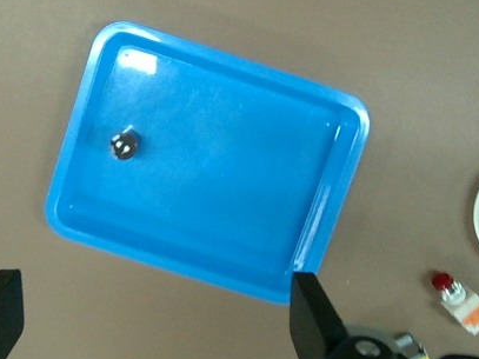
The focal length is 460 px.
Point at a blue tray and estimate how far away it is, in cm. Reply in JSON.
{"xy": [226, 195], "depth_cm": 56.5}
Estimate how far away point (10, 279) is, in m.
0.141
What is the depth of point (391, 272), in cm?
58.0
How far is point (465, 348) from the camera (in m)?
0.593
